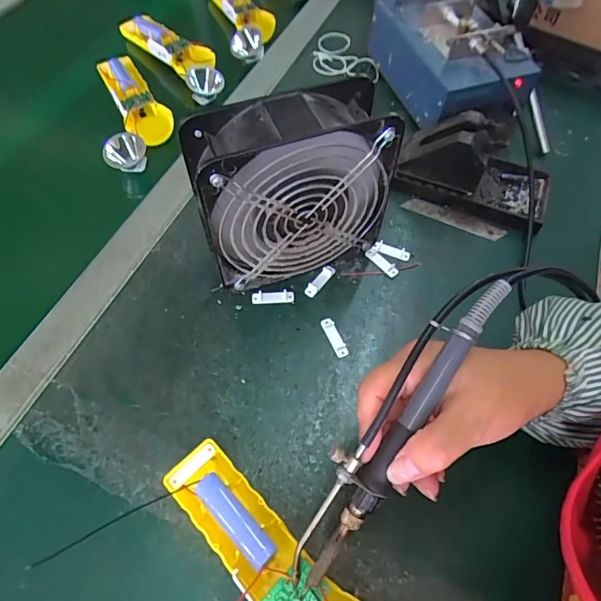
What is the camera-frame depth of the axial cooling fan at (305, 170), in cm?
35.1
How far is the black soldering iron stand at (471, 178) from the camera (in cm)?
43.2
